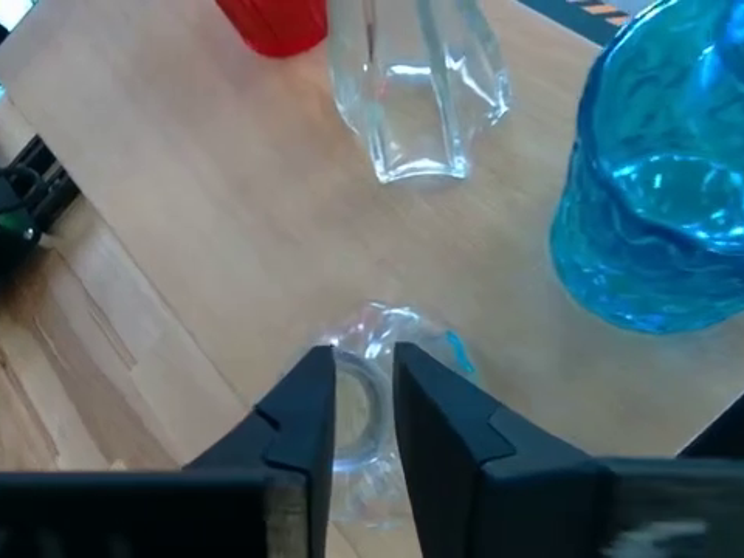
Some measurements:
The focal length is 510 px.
**Want the blue vase at column 675, row 234 closer to the image centre? Push it from which side, right or left?**
right

**Keeping the blue vase at column 675, row 234 visible while masking the red vase at column 279, row 25, from which side of the image should a card slide in: left or right?**
left

**If a gradient fades the image to black at its top edge, which of the blue vase at column 675, row 234 or the red vase at column 279, row 25 would be dimmed more?**
the red vase

